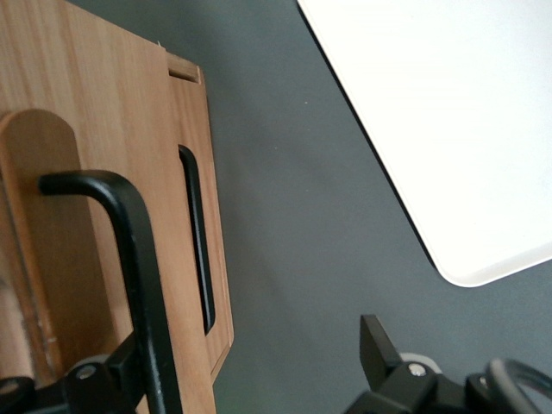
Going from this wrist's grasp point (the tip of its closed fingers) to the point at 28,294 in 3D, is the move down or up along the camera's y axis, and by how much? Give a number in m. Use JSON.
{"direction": "up", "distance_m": 0.023}

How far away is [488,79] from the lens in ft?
1.039

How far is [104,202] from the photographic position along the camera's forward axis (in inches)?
4.41

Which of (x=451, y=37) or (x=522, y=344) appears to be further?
(x=522, y=344)

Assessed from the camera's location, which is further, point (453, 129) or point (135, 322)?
point (453, 129)

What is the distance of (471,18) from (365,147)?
5.93 inches

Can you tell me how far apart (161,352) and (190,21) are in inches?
13.83

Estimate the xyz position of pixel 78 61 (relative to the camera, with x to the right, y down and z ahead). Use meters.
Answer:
(-0.088, -0.064, 0.143)

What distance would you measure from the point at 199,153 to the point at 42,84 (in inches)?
8.60

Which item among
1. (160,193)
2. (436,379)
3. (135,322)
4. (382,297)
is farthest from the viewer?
(382,297)

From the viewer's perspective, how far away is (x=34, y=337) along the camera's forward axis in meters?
0.116

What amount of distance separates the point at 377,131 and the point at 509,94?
12.6 centimetres

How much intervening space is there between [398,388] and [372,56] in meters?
0.319

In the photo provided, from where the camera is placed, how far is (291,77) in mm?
351

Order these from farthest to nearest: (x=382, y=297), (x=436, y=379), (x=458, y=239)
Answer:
(x=382, y=297)
(x=458, y=239)
(x=436, y=379)

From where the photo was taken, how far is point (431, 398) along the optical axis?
0.087 meters

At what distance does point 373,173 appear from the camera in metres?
0.359

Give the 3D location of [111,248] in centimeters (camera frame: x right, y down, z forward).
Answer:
(-8.0, 2.0, 15.7)

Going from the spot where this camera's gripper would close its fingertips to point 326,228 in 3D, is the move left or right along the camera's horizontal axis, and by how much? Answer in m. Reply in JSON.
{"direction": "right", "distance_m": 0.063}

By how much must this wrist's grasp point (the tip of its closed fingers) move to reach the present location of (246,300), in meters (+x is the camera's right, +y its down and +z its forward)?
(-0.034, 0.067, 0.274)

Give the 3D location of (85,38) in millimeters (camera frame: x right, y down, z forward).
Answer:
(-87, -76, 148)

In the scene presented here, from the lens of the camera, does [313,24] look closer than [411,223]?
Yes

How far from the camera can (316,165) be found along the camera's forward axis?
369mm

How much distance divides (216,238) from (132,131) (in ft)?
0.741

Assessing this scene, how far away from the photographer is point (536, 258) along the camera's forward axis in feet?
1.144

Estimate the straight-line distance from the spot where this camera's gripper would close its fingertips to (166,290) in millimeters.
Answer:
63

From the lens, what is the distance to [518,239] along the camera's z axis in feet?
1.138
